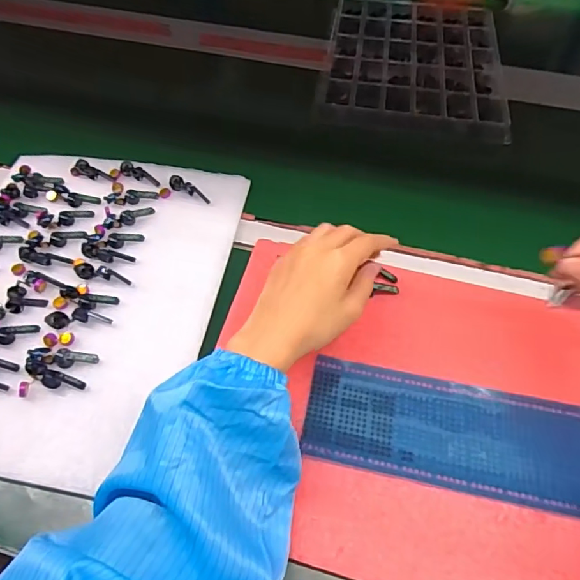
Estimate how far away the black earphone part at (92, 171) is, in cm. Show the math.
Edges: (76, 160), (115, 181)
True size ≈ 4.9 cm
Apparent size = sqrt((115 - 76)^2 + (181 - 160)^2) = 44 px
Focal length ≈ 500 px
Depth = focal length * true size / apparent size = 500 * 4.9 / 44 = 55.7 cm
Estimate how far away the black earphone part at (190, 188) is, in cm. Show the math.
Edges: (168, 184), (209, 200)
True size ≈ 4.8 cm
Apparent size = sqrt((209 - 168)^2 + (200 - 184)^2) = 44 px
Depth = focal length * true size / apparent size = 500 * 4.8 / 44 = 54.5 cm
